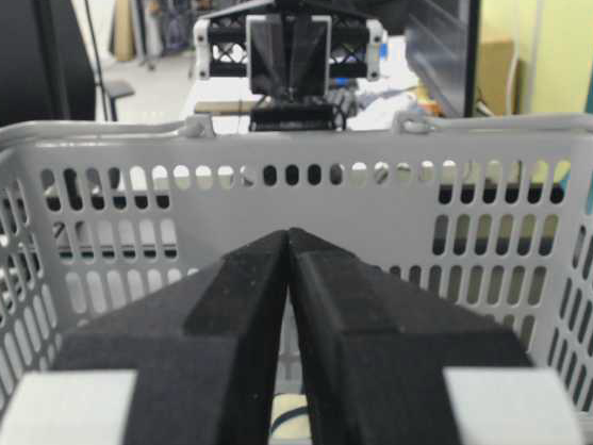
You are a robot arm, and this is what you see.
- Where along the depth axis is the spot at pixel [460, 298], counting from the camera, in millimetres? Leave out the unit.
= 429
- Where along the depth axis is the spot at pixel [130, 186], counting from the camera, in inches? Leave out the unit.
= 16.9
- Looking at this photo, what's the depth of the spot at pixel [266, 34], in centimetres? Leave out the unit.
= 50.4
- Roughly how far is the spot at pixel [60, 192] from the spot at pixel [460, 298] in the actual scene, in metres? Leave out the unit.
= 0.256
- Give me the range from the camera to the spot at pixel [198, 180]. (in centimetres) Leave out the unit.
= 41.4
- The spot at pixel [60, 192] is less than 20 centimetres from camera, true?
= No
